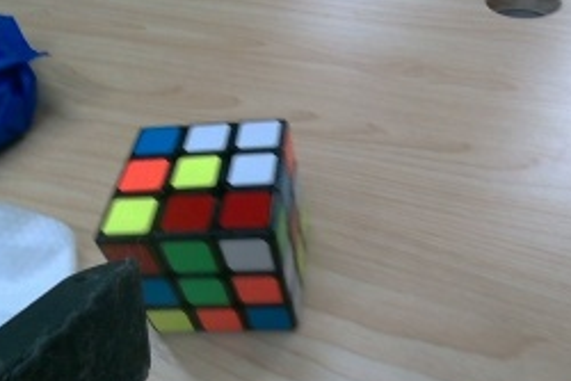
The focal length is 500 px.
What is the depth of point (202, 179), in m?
0.17
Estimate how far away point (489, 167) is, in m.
0.24
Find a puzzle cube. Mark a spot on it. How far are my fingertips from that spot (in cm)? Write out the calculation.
Where the fingertips would meet: pixel (375, 275), depth ≈ 11.2 cm
Puzzle cube: pixel (202, 217), depth ≈ 15.6 cm
Ahead = object depth - fingertip depth = 15.6 - 11.2 = 4.4 cm
Right of the fingertips ≈ -5.1 cm
Down from the fingertips ≈ -1.5 cm
Straight-line distance = √(ahead² + right² + down²) = √(4.4² + (-5.1)² + (-1.5)²) = 6.9 cm
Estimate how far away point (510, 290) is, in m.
0.19
